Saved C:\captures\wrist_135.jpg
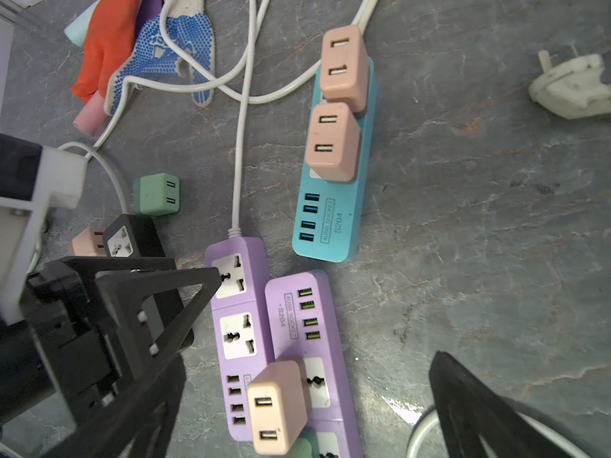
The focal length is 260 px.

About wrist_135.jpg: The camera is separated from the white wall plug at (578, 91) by 0.16 metres.
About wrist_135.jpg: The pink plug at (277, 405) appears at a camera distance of 0.16 metres.
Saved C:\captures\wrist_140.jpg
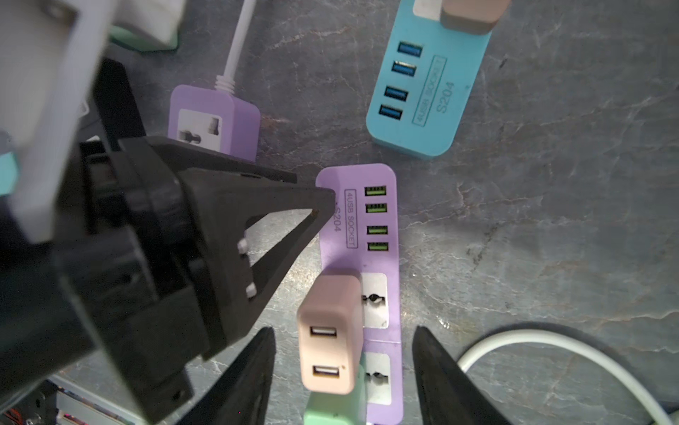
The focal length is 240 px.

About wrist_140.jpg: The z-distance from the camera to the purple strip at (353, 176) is 0.14 metres.
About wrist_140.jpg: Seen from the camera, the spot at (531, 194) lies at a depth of 0.15 metres.
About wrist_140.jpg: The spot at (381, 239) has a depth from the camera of 0.14 metres.
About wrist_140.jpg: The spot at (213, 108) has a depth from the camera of 0.16 metres.
